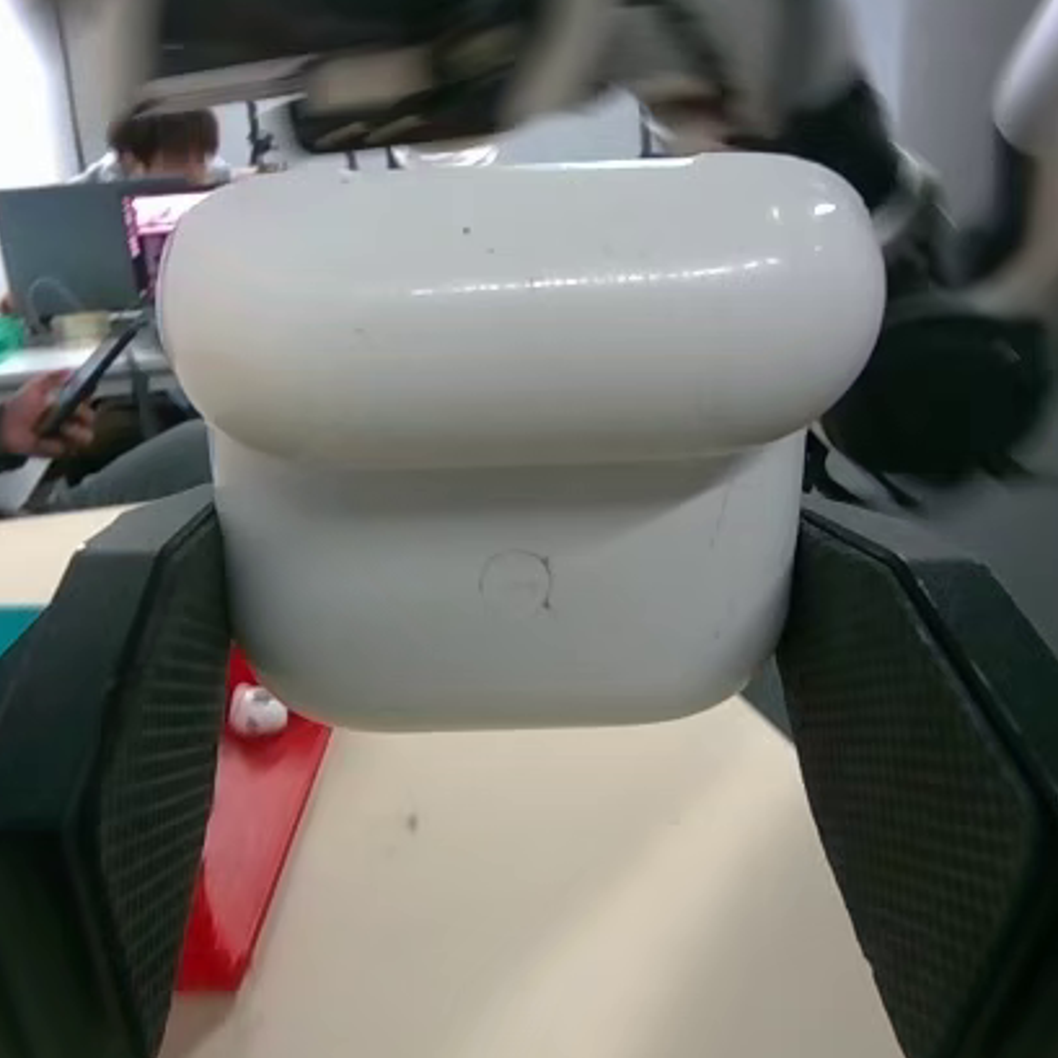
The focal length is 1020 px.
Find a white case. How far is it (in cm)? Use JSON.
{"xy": [521, 438], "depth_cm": 7.7}
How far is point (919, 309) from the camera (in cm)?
32.0
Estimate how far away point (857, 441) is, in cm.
33.8
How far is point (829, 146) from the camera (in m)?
0.292
